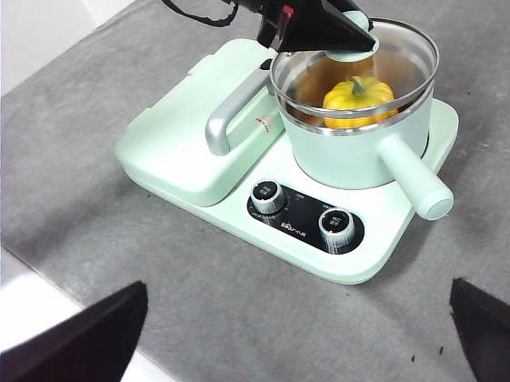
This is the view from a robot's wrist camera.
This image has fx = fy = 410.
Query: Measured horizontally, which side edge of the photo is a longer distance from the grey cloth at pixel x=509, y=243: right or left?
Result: Left
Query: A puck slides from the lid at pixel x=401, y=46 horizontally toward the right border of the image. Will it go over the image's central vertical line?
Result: No
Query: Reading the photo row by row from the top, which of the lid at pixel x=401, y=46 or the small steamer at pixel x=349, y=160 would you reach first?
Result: The lid
